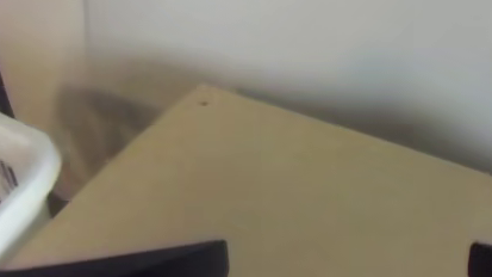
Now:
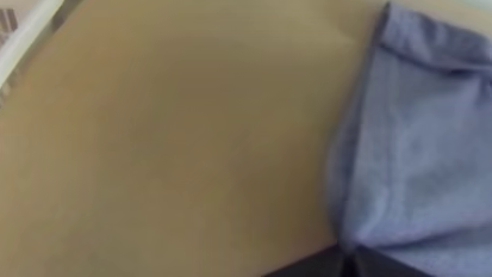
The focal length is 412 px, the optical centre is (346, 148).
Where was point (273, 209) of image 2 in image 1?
out of view
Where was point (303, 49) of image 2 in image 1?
out of view
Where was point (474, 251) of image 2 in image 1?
out of view
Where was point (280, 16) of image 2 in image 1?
[358, 263]
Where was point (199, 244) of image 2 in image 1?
out of view
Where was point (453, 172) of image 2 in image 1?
out of view
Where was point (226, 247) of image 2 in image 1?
out of view
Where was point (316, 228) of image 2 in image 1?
out of view
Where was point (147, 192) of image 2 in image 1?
out of view
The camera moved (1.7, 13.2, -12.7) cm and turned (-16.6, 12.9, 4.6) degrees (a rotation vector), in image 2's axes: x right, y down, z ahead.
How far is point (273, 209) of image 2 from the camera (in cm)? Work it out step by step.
In image 1: out of view, so can't triangulate
Estimated depth ≈ 27.1 cm
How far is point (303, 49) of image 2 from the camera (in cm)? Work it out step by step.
In image 1: out of view, so can't triangulate
Estimated depth ≈ 37.0 cm
